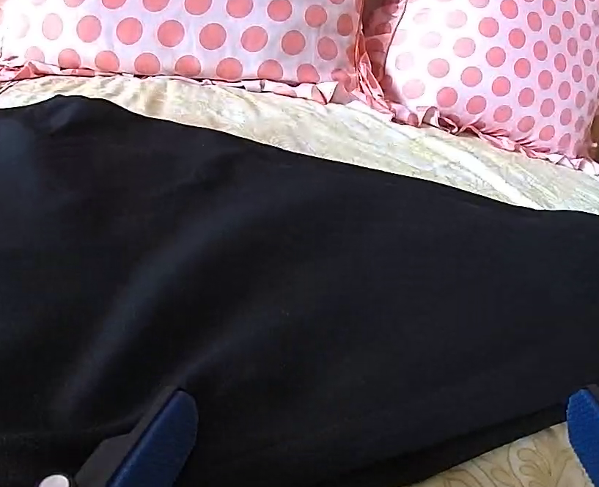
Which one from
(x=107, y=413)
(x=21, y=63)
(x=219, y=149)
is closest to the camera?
(x=107, y=413)

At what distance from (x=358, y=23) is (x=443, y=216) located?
35.2 cm

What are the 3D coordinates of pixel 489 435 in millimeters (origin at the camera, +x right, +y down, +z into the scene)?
(60, 62, 127)

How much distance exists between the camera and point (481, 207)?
294 mm

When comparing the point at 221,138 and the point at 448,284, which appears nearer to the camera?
the point at 448,284

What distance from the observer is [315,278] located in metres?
0.188

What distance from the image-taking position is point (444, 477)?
11.6 centimetres

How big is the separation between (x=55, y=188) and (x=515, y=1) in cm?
56.1

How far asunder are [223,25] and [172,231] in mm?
319

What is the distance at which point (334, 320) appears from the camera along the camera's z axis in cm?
16.8

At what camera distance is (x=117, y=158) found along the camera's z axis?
0.221 m

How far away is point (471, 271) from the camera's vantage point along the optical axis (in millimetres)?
213

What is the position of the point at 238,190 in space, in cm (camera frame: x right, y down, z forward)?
(-3.2, -2.7, 23.0)

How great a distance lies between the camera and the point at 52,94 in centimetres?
34.0

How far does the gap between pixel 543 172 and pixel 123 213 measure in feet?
1.604

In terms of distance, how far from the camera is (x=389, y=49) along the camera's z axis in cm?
54.2

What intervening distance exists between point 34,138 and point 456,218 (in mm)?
245

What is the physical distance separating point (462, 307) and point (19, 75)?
1.504 ft

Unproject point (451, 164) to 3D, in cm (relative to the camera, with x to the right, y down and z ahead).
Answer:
(14.1, -7.5, 40.1)

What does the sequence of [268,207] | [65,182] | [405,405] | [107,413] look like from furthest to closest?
[268,207] → [65,182] → [405,405] → [107,413]

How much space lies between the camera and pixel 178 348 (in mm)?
138

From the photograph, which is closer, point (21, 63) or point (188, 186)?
point (188, 186)
